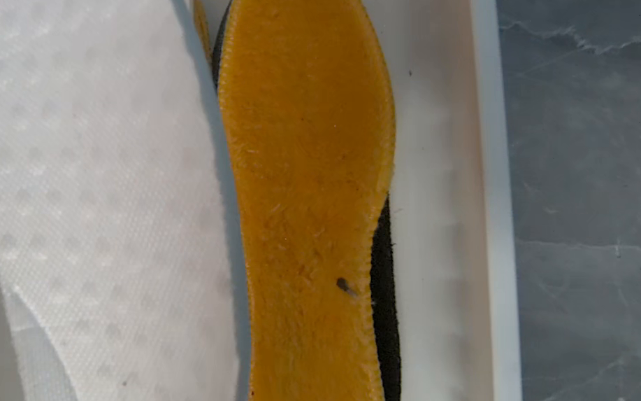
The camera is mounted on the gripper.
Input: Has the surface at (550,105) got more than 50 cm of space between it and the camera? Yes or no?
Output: no
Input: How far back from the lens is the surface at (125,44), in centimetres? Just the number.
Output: 10.0
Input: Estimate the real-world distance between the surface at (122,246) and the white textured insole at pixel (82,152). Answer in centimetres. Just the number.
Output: 2.4
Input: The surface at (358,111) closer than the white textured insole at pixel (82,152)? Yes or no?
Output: no
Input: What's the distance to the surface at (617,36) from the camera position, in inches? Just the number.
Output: 8.8
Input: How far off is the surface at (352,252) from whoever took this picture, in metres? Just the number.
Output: 0.197
